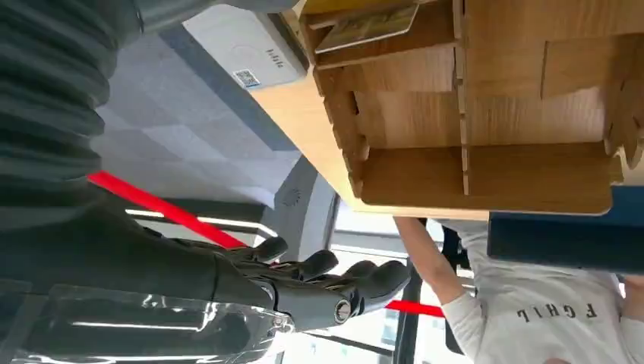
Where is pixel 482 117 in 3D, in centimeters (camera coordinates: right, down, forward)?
(13.2, -5.5, 27.0)

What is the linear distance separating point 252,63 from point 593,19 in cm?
27.0

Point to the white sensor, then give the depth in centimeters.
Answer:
(243, 45), 31.1 centimeters

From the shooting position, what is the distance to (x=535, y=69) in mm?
219

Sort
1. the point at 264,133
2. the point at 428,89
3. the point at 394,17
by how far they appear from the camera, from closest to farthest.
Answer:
the point at 394,17, the point at 428,89, the point at 264,133

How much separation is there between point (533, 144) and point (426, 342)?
3237 mm

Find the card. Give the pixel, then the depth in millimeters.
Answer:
(365, 26), 193 millimeters

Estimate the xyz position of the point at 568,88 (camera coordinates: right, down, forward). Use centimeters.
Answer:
(16.7, -6.5, 22.1)

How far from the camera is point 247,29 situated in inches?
11.50

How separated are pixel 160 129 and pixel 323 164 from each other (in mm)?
2166

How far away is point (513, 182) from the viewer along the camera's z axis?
0.864 feet

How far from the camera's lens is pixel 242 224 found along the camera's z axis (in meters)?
3.349

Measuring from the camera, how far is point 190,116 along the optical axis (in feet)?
6.851

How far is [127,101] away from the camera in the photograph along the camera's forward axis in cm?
211.0

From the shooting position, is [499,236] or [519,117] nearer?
[519,117]

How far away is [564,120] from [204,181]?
3.215m

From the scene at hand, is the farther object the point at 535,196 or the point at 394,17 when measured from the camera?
the point at 535,196

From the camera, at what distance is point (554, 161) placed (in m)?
0.258

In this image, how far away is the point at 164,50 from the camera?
5.135ft
